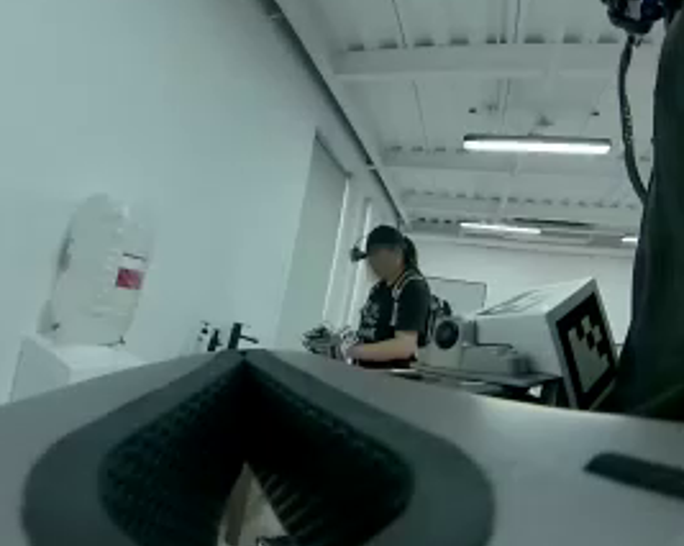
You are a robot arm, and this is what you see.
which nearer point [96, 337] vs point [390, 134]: Point [96, 337].
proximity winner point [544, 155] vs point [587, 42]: Point [587, 42].
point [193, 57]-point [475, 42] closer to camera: Point [193, 57].
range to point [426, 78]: 2.42 m.
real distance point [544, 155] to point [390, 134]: 1.39 m.
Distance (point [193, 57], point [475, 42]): 1.84 m.
